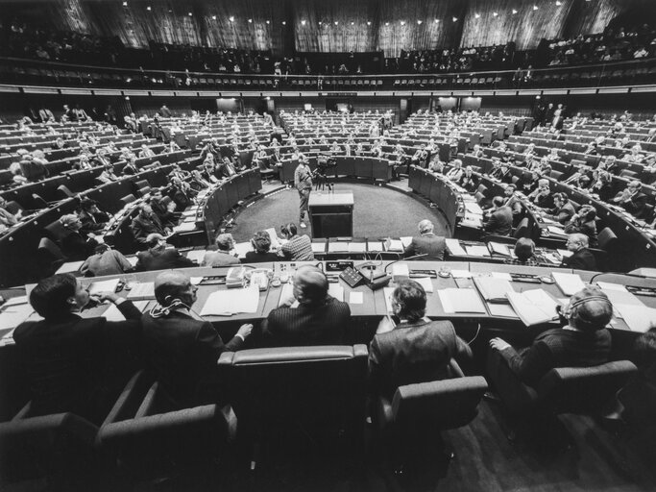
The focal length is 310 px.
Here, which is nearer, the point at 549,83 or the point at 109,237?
the point at 109,237

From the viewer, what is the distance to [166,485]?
7.26 ft

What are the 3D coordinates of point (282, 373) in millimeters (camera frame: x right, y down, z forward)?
(-238, 674, 1626)

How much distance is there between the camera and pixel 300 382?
66.5 inches

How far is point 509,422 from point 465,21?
27751 millimetres

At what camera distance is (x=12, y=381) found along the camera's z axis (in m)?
2.44

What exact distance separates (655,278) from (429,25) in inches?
1035

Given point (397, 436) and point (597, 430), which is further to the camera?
point (597, 430)

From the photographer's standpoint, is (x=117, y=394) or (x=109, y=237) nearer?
(x=117, y=394)

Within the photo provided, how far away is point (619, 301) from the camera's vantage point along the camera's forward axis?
8.81ft

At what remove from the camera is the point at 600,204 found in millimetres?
5074

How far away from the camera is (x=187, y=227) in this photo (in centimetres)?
581

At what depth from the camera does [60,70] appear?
48.1ft

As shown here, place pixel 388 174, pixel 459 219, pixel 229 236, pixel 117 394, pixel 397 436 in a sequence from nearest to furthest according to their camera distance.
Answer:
pixel 397 436 → pixel 117 394 → pixel 229 236 → pixel 459 219 → pixel 388 174

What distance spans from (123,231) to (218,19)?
22999mm

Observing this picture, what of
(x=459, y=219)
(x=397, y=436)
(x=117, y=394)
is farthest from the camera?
(x=459, y=219)

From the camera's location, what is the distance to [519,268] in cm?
322

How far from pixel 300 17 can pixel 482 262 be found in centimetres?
2607

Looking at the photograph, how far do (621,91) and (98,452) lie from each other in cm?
2150

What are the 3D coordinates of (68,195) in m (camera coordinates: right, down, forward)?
(-5.89, -1.14, 6.99)

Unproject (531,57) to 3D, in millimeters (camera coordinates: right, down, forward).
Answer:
(13599, -12595, 20476)

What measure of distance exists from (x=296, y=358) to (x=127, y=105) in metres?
22.2

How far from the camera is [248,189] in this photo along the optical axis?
9747mm
